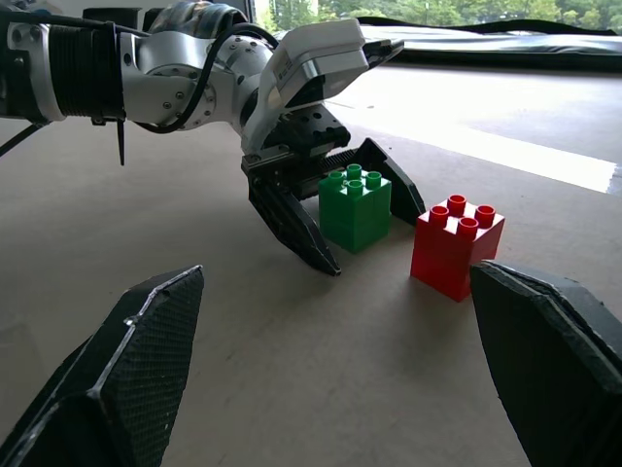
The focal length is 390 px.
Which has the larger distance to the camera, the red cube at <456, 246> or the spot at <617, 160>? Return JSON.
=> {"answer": "spot at <617, 160>"}
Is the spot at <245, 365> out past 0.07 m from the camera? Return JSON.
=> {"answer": true}
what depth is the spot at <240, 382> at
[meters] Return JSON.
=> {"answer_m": 0.160}
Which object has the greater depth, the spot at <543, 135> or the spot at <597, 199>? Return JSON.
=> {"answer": "spot at <543, 135>"}
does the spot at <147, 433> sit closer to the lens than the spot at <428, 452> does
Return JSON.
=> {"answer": true}
